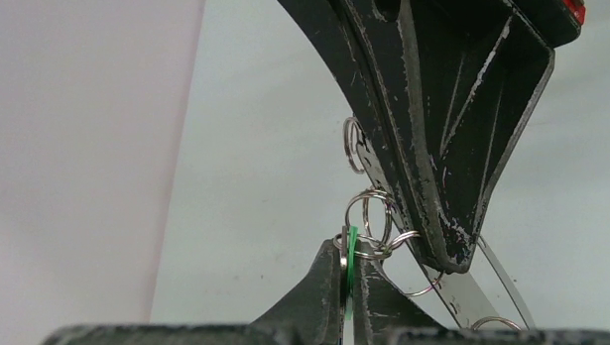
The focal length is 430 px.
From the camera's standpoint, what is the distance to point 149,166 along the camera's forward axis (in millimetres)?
750

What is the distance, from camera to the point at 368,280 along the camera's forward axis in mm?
103

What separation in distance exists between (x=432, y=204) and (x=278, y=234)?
18.12 inches

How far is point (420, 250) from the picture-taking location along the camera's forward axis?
0.13 metres

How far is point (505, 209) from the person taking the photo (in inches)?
15.10

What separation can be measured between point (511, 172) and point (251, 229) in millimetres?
358

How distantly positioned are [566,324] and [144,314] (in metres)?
0.62

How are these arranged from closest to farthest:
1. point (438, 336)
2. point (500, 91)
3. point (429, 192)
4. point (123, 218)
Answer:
point (438, 336) < point (429, 192) < point (500, 91) < point (123, 218)

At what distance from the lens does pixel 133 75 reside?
754 mm

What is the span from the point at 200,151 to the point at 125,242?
18.7 centimetres

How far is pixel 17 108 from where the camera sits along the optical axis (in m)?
0.62

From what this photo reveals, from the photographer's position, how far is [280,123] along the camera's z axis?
0.63 m

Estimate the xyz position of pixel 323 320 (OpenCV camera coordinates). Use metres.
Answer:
(0.004, 0.028, 0.079)

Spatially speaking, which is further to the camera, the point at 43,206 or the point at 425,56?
the point at 43,206

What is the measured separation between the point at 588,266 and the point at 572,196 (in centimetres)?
6.1

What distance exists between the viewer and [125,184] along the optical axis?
2.353ft

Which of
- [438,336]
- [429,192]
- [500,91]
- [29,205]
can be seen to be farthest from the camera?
[29,205]

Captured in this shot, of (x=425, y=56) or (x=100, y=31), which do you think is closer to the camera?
(x=425, y=56)

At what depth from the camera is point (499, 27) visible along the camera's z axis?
0.426ft

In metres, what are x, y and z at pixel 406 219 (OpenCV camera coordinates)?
(0.032, 0.015, 0.133)

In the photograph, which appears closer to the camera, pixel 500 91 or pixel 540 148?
pixel 500 91

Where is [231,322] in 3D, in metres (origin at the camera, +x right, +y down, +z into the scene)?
(-0.098, 0.204, 0.580)

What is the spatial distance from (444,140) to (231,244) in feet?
1.75
